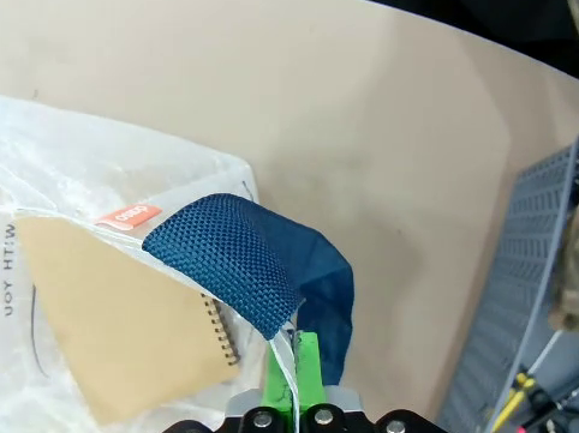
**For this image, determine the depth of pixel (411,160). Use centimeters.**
Pixel (411,160) sits about 36.5cm away.

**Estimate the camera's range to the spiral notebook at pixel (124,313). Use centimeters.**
Its depth is about 34.7cm.

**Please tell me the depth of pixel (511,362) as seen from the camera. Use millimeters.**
Roughly 239mm.

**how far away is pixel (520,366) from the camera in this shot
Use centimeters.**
The depth is 31.9cm.

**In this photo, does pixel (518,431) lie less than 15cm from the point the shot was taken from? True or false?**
false

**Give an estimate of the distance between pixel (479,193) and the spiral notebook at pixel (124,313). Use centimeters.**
Somewhere around 32.4cm.

